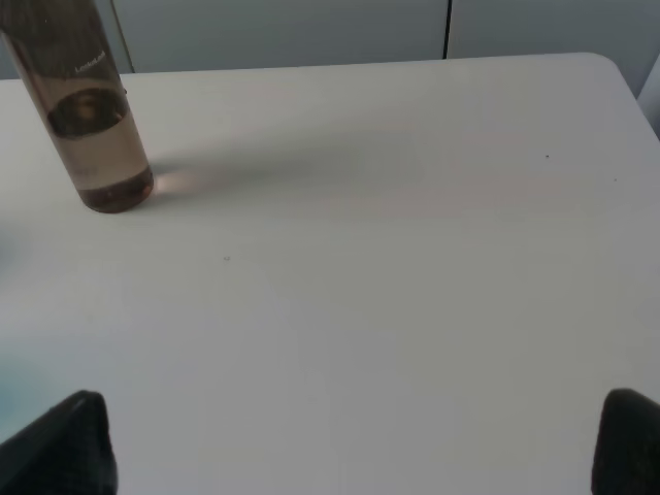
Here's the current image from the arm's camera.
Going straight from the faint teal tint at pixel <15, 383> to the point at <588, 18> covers 733 mm.
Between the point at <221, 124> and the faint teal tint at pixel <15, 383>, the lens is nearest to the faint teal tint at pixel <15, 383>.
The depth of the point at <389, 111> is 612 mm.
